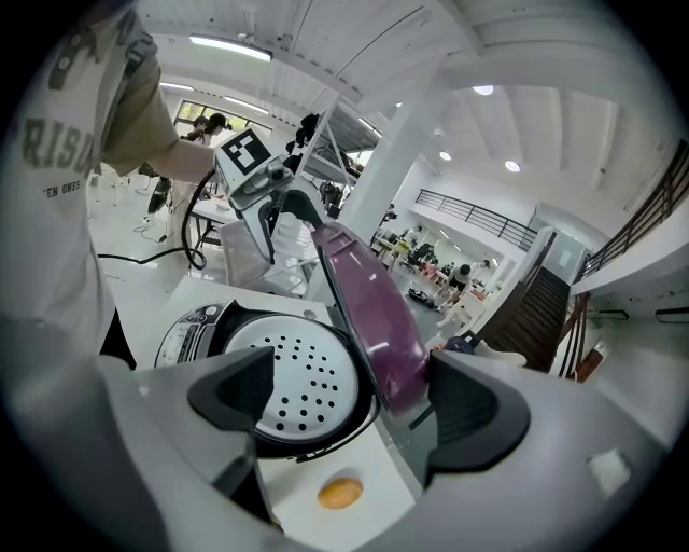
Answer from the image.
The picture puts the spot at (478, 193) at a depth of 5.0 metres.
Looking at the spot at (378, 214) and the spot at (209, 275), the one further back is the spot at (209, 275).
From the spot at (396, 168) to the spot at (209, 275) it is 2.1 metres.
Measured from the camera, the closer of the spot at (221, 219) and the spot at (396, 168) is the spot at (396, 168).
